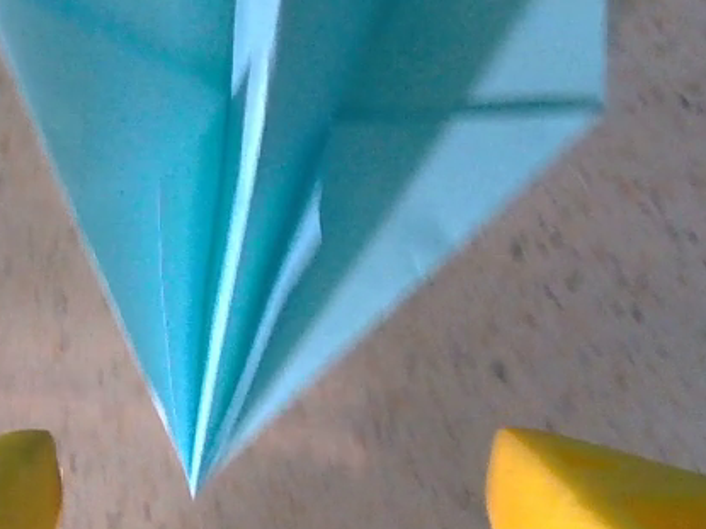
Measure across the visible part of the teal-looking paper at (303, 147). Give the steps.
Real size ≈ 10.3 cm
Edge pixels: (45, 147), (565, 147)
Size in pixels = 565 - 45 = 520 px
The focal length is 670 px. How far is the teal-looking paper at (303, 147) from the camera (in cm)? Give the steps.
Distance = focal length * real size / size in pixels = 670 * 10.3 / 520 = 13.3 cm
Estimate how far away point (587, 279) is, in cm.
15.9
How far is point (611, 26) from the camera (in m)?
0.144
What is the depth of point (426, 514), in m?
0.176
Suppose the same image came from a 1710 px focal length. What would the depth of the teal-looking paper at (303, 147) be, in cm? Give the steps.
Distance = focal length * real size / size in pixels = 1710 * 10.3 / 520 = 33.9 cm
